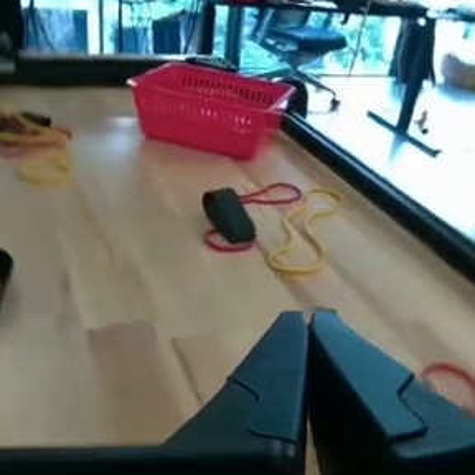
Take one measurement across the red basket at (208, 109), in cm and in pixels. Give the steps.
True span ≈ 14.8 cm
Opposite edges: (135, 94), (278, 125)
Apparent span = sqrt((278 - 135)^2 + (125 - 94)^2) = 146 px
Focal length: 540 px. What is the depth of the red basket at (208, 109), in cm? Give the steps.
Distance = focal length * true span / apparent span = 540 * 14.8 / 146 = 54.7 cm
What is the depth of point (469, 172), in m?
3.026
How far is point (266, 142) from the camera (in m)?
0.595
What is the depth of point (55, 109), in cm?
60.6
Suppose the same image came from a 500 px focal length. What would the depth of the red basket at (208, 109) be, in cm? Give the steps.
Distance = focal length * true span / apparent span = 500 * 14.8 / 146 = 50.7 cm
